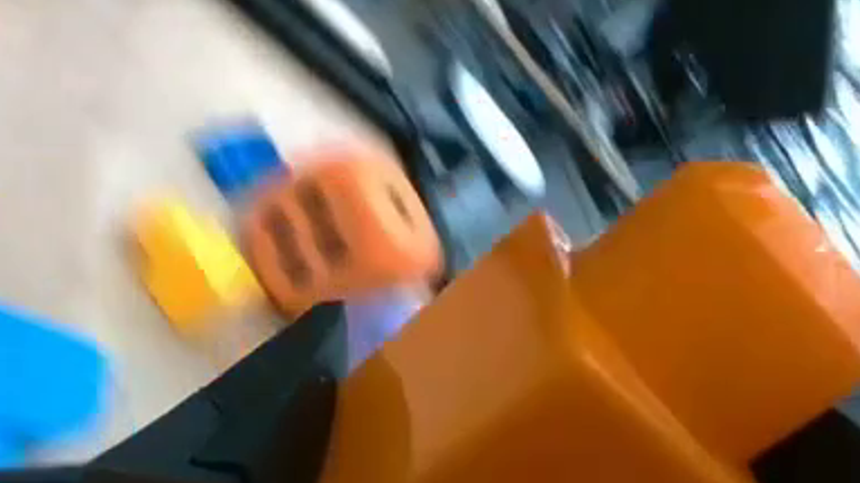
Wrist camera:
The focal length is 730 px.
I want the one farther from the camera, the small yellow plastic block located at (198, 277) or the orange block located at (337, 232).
The orange block

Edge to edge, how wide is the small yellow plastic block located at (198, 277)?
0.042 m

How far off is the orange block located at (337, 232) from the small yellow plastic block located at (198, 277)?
0.081 m

